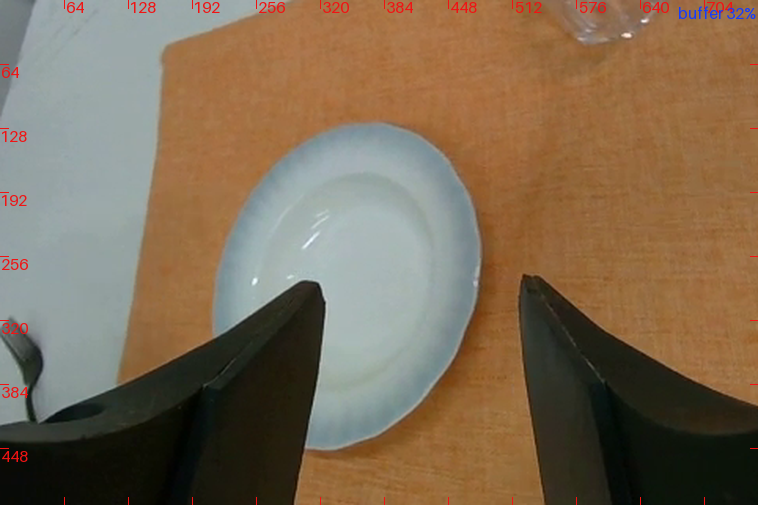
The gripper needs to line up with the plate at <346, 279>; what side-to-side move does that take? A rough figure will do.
2 inches to the left
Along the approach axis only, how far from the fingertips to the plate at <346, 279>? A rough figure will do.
around 5 inches
